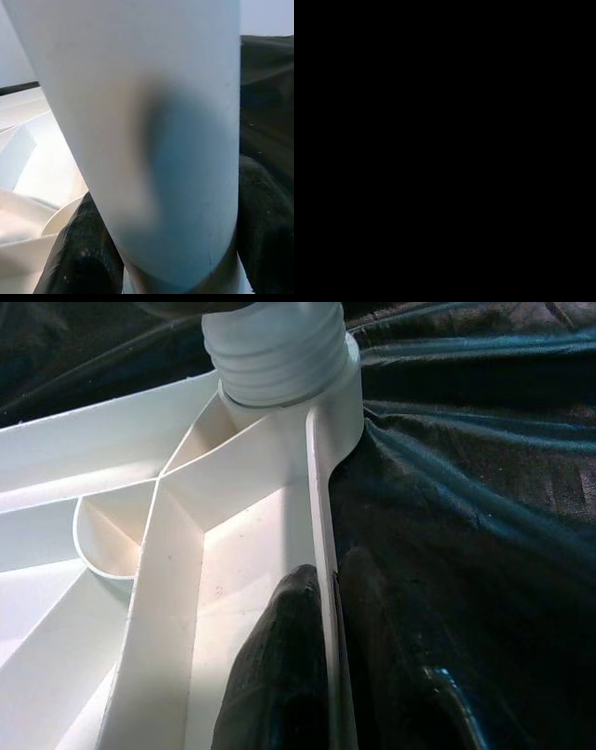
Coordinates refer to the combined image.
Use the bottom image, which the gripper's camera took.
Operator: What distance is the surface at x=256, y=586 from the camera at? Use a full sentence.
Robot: From where the picture was taken, the surface at x=256, y=586 is about 13.1cm away.
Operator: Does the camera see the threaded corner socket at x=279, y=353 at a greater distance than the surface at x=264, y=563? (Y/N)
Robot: N
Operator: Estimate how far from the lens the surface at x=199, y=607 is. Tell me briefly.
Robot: Measured from the camera, the surface at x=199, y=607 is 13.4cm away.
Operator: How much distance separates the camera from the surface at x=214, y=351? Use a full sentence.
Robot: Along the camera's viewing axis, the surface at x=214, y=351 is 11.6cm out.
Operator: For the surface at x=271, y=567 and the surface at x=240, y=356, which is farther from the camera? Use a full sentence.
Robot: Of the surface at x=271, y=567 and the surface at x=240, y=356, the one sitting further away is the surface at x=271, y=567.
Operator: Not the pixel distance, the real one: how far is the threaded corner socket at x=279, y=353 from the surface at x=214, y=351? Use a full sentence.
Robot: The real-world distance between the threaded corner socket at x=279, y=353 and the surface at x=214, y=351 is approximately 2.1cm.
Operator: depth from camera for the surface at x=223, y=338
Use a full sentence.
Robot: Along the camera's viewing axis, the surface at x=223, y=338 is 11.0cm out.
